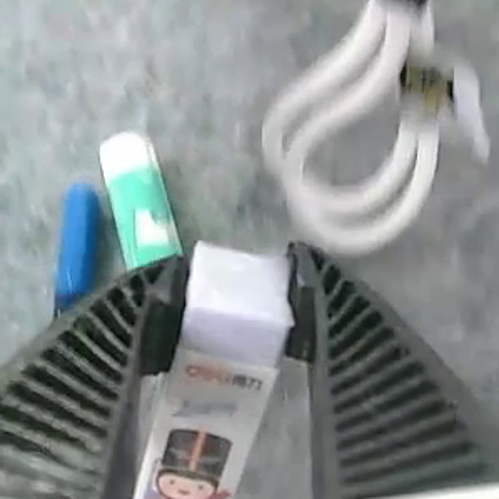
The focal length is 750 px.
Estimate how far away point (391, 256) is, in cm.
25.4
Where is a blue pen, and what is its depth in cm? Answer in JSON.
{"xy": [80, 229], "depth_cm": 26.3}
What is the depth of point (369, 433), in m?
0.090
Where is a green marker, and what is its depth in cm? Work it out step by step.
Location: (139, 204)
Opposite edges: (110, 205), (165, 190)
Size in pixels = √((165 - 110)² + (205 - 190)²) = 57 px
Real size ≈ 1.9 cm
Distance = focal length × real size / size in pixels = 750 × 1.9 / 57 = 25.0 cm
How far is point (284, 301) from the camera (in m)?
0.125
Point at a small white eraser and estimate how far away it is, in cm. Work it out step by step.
Location: (239, 317)
Opposite edges: (231, 359), (248, 253)
Size in pixels = √((248 - 231)² + (359 - 253)²) = 107 px
Real size ≈ 1.8 cm
Distance = focal length × real size / size in pixels = 750 × 1.8 / 107 = 12.6 cm
